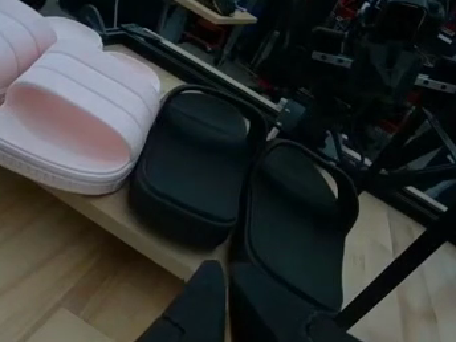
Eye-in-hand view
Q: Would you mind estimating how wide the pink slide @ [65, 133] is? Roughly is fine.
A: 10 centimeters.
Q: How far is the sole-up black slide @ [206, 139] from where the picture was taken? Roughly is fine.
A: 38 centimeters.
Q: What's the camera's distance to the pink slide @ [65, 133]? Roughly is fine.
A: 29 centimeters.
